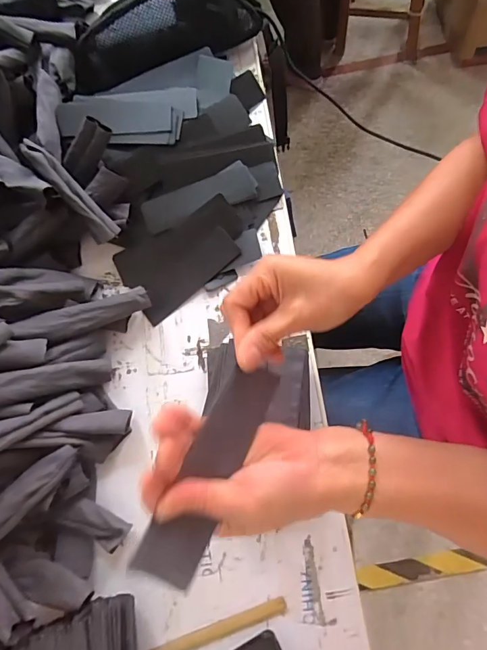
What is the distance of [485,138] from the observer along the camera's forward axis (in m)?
0.343

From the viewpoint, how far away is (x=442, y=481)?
326mm

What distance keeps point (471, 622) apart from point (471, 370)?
1120 mm

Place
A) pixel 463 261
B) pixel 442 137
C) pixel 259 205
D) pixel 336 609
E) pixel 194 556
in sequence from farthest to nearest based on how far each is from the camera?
pixel 442 137 → pixel 259 205 → pixel 336 609 → pixel 463 261 → pixel 194 556

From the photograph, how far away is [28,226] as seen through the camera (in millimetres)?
552

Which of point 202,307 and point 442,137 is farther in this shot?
point 442,137

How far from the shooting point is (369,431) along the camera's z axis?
342 mm

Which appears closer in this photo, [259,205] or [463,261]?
[463,261]

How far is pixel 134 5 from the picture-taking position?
0.562 metres

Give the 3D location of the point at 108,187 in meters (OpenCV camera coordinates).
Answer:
(-0.167, -0.178, 0.553)

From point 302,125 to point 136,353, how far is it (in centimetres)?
118.4

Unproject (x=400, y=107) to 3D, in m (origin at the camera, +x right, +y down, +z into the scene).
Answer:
(0.551, -0.766, 1.351)

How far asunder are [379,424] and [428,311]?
18.4 cm

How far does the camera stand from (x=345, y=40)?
1420 millimetres

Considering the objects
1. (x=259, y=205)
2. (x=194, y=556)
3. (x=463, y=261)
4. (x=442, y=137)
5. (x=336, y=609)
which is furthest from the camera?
(x=442, y=137)

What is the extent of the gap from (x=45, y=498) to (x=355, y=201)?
3.788 feet

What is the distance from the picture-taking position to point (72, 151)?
1.811ft

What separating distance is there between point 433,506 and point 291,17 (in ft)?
4.759

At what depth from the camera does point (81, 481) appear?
1.728ft

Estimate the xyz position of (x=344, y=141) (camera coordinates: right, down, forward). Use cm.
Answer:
(35.3, -64.6, 138.1)

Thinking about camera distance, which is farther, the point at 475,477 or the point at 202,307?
the point at 202,307

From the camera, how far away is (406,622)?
1135mm

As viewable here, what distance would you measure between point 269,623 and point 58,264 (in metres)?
0.486
